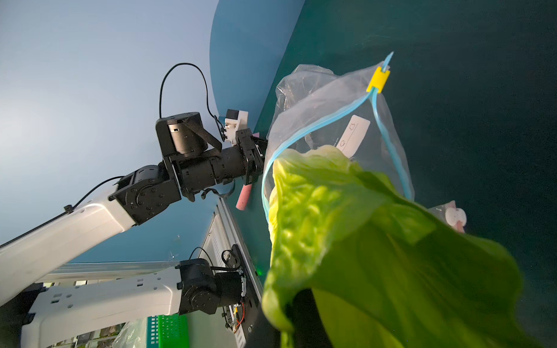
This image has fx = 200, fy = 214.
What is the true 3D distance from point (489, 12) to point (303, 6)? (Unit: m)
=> roughly 0.450 m
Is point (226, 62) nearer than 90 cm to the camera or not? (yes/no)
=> yes
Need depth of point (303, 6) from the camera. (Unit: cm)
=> roughly 53.2 cm
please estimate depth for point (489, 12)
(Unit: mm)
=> roughly 210 mm
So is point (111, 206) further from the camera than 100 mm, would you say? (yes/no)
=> yes
